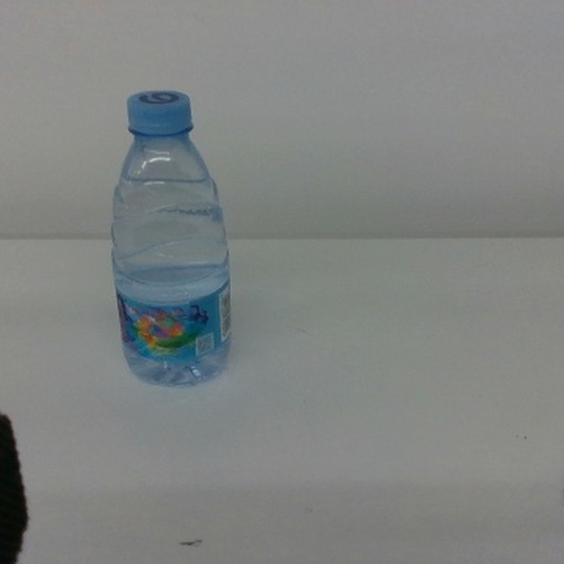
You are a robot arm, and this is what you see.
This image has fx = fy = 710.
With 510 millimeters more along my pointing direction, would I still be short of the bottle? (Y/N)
N
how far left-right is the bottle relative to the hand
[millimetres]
58 millimeters left
